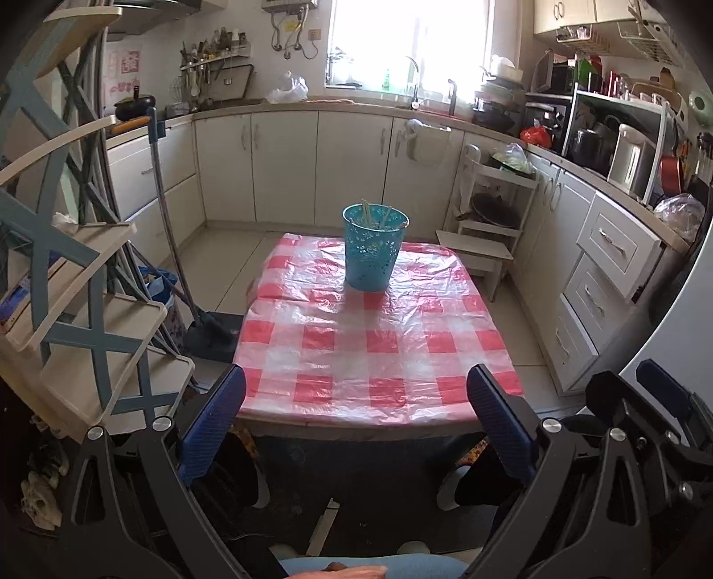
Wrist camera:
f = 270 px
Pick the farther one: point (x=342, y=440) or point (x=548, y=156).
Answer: Point (x=548, y=156).
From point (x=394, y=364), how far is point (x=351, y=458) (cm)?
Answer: 42.2 centimeters.
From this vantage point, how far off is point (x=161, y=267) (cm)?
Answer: 118.8 centimeters.
